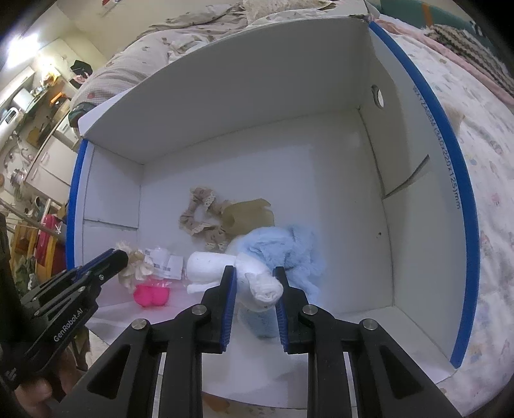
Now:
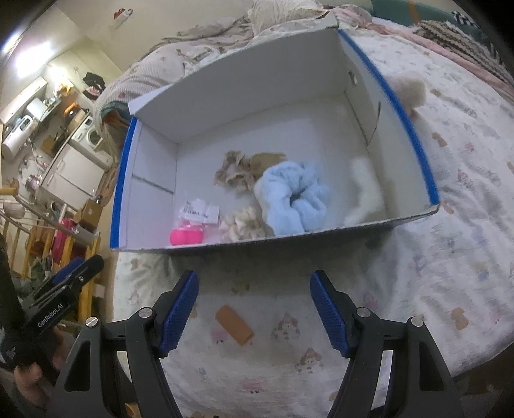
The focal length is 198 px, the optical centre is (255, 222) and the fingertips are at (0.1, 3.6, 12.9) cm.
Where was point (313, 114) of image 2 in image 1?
[314, 136]
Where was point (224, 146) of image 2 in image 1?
[195, 173]
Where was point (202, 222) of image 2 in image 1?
[163, 277]
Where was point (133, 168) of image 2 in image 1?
[84, 209]
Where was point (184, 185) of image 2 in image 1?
[147, 222]
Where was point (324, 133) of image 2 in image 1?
[327, 171]
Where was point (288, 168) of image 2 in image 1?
[270, 243]
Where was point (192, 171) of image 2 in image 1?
[157, 203]
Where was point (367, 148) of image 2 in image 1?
[384, 201]
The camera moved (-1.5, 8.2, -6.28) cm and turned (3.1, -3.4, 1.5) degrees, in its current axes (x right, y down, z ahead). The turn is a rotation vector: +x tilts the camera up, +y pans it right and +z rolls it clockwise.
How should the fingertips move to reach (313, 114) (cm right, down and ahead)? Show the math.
In image 1: (314, 136)
Lens distortion: too large to triangulate
Estimated depth ≈ 25.5 cm
Right of the camera ≈ 8.6 cm
Down from the camera ≈ -16.2 cm
Offset = (right, down, depth) - fingertips = (8.6, -16.2, 25.5) - (0.1, 3.6, 12.9) = (8.5, -19.8, 12.6) cm
Between the fingers? no
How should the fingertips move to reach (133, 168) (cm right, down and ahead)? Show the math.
In image 1: (84, 209)
Lens distortion: too large to triangulate
Estimated depth ≈ 25.2 cm
Right of the camera ≈ -18.6 cm
Down from the camera ≈ -8.4 cm
Offset = (right, down, depth) - fingertips = (-18.6, -8.4, 25.2) - (0.1, 3.6, 12.9) = (-18.7, -12.0, 12.3) cm
Between the fingers? no
